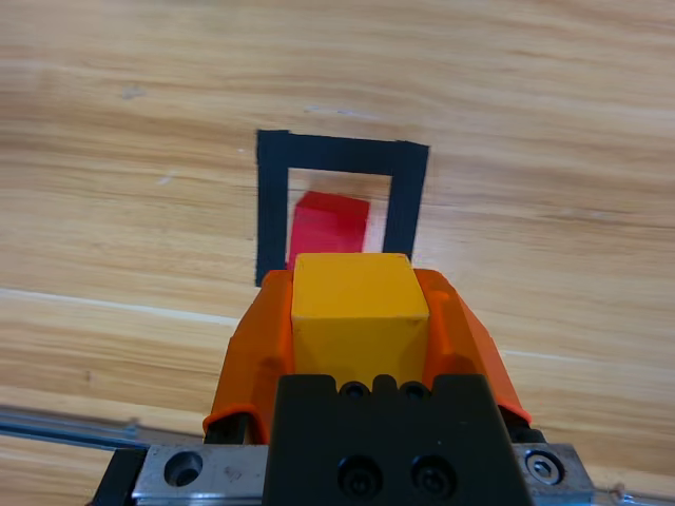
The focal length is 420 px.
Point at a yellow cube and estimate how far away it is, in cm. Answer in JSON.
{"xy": [360, 313], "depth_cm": 11.9}
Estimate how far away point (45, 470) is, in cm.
37.3
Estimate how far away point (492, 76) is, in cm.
22.3
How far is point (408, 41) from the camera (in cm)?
22.1
